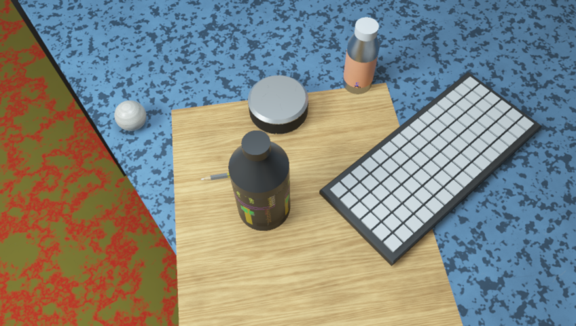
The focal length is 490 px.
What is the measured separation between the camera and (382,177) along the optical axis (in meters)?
0.64

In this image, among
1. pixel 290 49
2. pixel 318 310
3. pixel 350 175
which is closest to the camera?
pixel 318 310

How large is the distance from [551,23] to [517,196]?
0.34 metres

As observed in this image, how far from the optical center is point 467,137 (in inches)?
26.14

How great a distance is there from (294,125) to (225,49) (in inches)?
7.54

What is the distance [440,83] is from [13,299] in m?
1.13

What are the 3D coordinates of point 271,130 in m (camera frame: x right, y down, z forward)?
(-0.023, -0.045, 0.679)

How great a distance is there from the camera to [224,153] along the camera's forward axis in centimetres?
67.6

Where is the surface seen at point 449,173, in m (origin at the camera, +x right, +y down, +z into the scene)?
(0.211, 0.014, 0.637)

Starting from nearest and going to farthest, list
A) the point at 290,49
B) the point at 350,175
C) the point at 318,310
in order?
the point at 318,310, the point at 350,175, the point at 290,49

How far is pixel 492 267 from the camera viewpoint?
1.941 ft

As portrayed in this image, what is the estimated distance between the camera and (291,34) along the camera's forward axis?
786 mm

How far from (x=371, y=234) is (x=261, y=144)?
0.644 ft

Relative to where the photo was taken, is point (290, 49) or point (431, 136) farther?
point (290, 49)

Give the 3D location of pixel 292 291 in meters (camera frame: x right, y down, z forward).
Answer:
(0.005, 0.153, 0.580)

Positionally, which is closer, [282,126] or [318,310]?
[318,310]

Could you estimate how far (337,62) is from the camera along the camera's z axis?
2.481 feet

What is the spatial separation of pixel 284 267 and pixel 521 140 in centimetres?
36.5

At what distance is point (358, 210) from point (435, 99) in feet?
0.70

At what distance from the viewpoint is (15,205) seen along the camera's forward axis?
1.34 meters

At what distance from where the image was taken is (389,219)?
60.6 cm

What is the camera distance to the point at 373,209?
61.3cm
